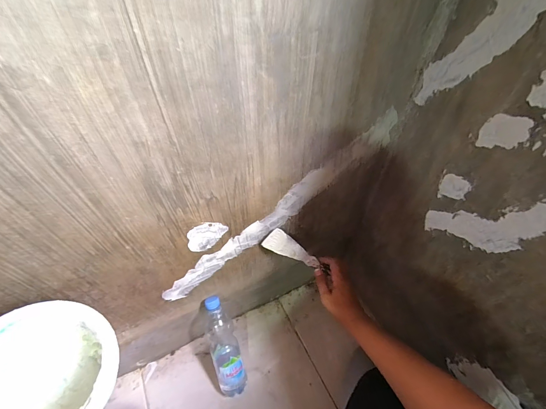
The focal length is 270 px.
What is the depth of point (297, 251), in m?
0.567
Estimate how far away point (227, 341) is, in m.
0.628
